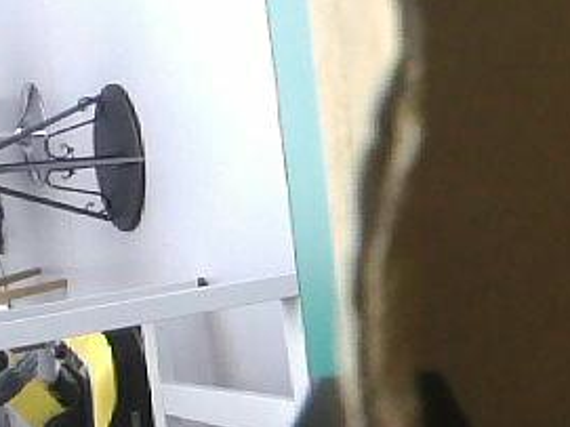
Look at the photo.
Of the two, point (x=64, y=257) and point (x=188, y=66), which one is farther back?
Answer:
point (x=64, y=257)
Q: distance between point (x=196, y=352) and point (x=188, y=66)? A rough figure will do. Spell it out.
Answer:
eighty-two centimetres
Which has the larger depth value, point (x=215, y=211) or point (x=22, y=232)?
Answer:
point (x=22, y=232)
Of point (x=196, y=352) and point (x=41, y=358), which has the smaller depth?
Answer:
point (x=196, y=352)
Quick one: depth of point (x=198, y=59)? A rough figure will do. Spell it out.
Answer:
two hundred seventy-six centimetres
